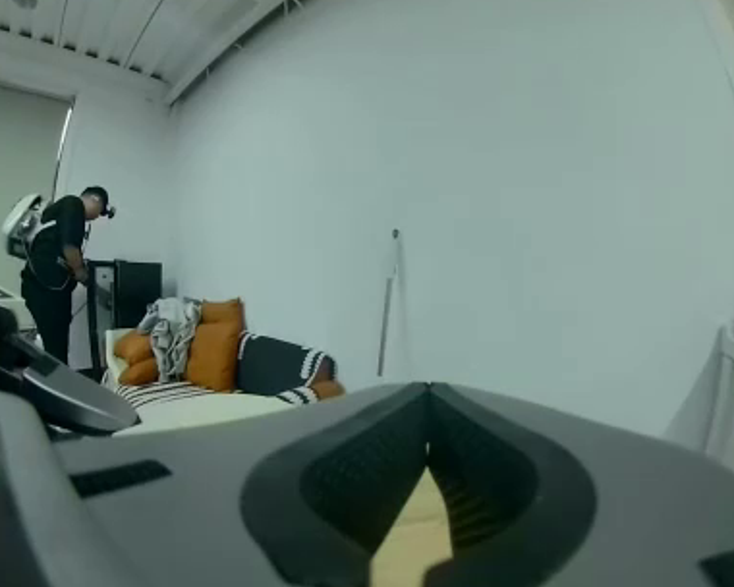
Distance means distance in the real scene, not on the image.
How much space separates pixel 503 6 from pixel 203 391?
210.5 cm

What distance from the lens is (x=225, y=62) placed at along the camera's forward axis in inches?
76.59

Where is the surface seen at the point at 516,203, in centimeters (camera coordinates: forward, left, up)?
(73.2, -42.2, 25.2)

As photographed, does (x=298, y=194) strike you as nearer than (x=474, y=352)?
No

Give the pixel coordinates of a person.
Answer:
(62, 265)

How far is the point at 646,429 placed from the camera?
55.4 cm

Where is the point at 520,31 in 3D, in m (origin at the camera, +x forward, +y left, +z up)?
(0.634, -0.462, 0.855)

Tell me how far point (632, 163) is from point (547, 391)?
27.03 inches

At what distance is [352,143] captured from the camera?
110.3cm

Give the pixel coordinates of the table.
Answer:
[395, 566]

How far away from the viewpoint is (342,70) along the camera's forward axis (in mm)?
1125

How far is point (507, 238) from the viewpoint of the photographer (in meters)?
0.762

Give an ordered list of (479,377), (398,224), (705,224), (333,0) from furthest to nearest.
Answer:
(333,0), (398,224), (479,377), (705,224)

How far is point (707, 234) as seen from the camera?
41.0cm

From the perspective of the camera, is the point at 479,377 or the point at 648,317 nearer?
the point at 648,317

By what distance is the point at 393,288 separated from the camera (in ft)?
3.379

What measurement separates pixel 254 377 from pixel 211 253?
97.0 cm

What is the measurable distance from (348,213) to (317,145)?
0.390 metres

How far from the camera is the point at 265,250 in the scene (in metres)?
1.511
